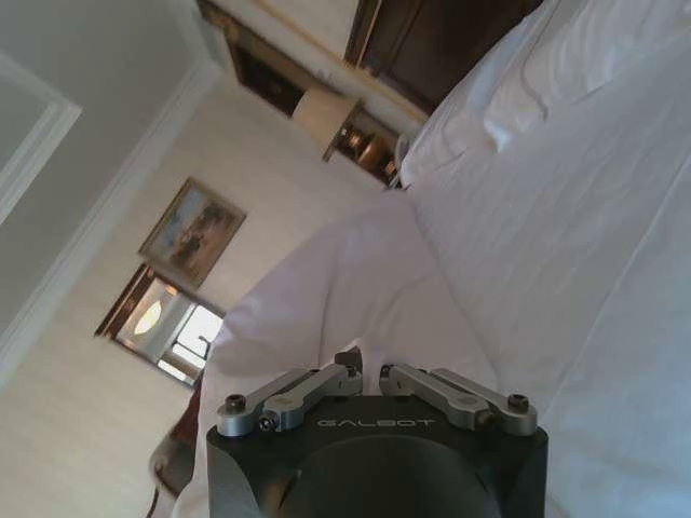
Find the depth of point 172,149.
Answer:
Around 11.9 feet
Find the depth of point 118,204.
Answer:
Around 11.7 feet
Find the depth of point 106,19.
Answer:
Around 7.8 feet
